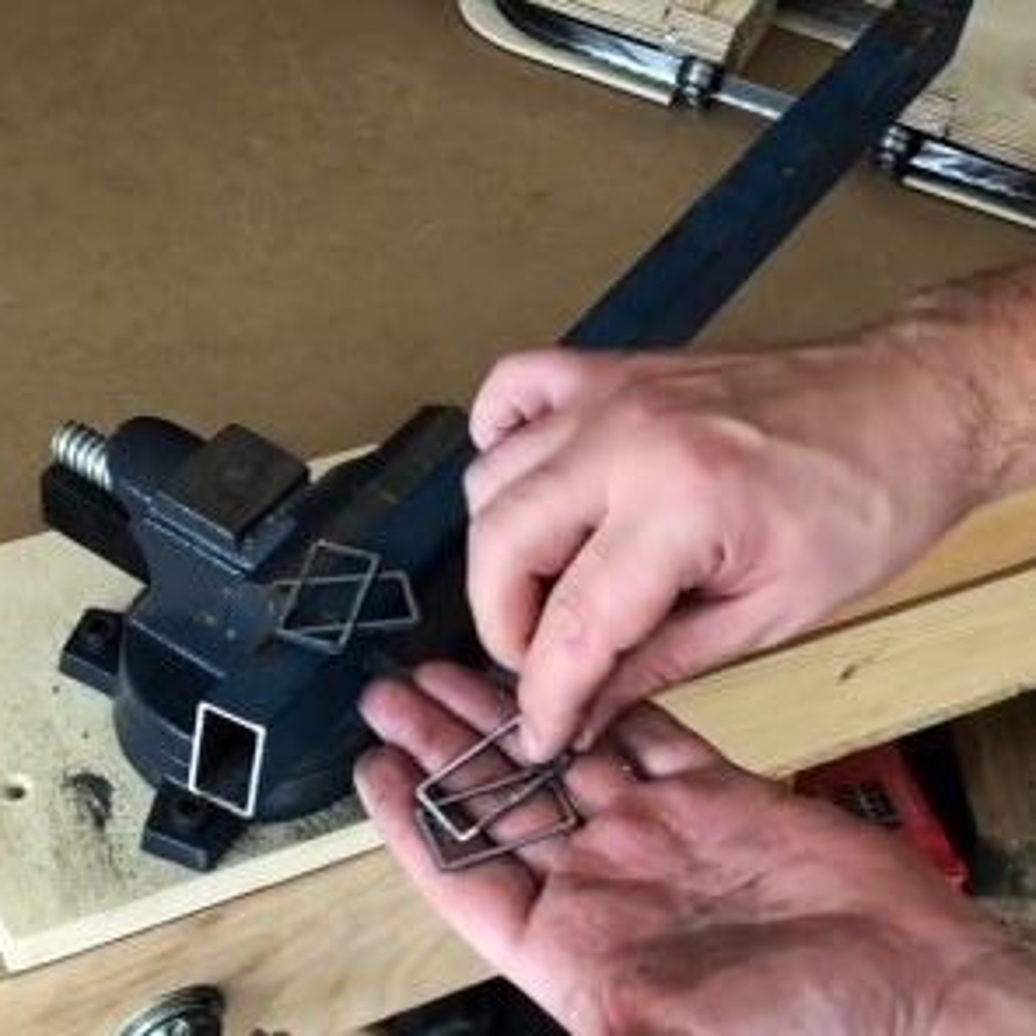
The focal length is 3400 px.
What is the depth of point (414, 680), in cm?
109.1
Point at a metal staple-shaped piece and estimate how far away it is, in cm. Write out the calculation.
Position in the image: (509, 803)
Edge pixels: (418, 831), (561, 782)
Size in pixels = sqrt((561 - 418)^2 + (831 - 782)^2) = 151 px
True size ≈ 4.8 cm
Distance = focal length * true size / size in pixels = 3400 * 4.8 / 151 = 108.1 cm
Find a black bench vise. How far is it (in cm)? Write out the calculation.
Position in the image: (257, 607)
Edge pixels: (145, 848), (428, 407)
Size in pixels = sqrt((428 - 145)^2 + (848 - 407)^2) = 524 px
True size ≈ 16.4 cm
Distance = focal length * true size / size in pixels = 3400 * 16.4 / 524 = 106.4 cm
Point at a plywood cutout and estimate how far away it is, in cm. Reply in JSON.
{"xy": [50, 757], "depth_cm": 108.5}
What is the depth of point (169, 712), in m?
1.050
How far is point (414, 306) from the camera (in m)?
1.285
